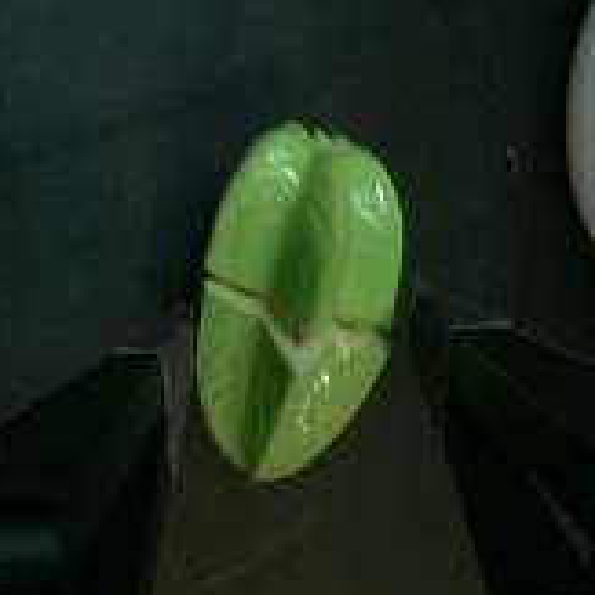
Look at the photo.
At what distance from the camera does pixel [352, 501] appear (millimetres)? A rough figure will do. 205mm
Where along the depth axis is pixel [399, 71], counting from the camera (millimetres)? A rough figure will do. 184mm
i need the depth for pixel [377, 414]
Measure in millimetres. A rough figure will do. 204mm
